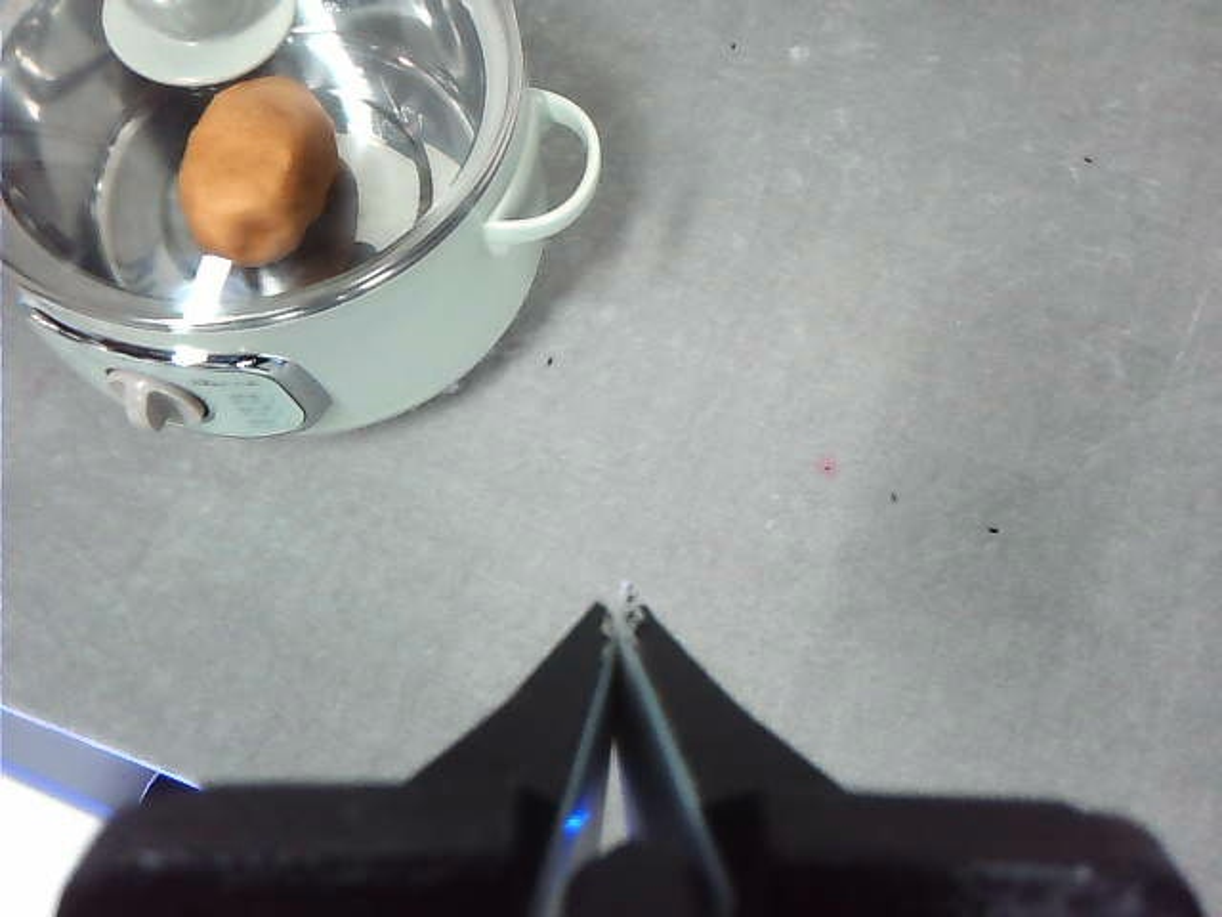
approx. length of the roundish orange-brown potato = 8.7 cm
